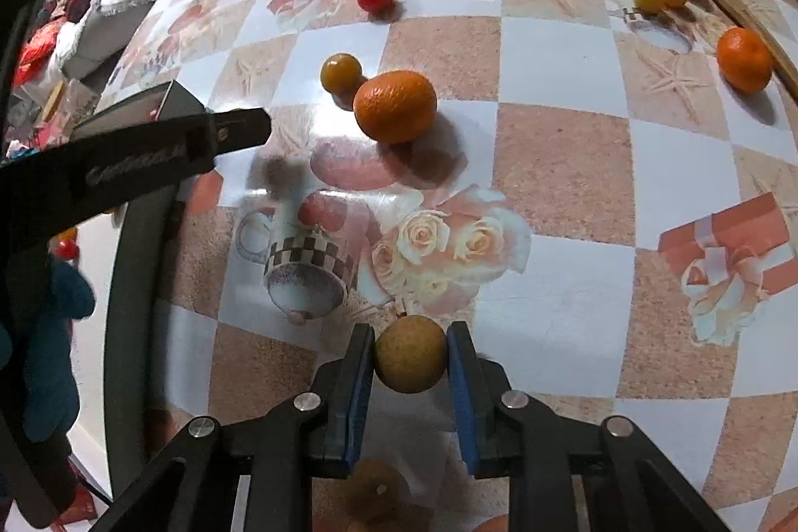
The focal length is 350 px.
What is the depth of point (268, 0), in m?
0.223
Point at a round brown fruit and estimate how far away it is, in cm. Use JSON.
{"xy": [409, 355], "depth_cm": 10.3}
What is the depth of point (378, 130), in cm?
14.0
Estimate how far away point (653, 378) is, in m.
0.114
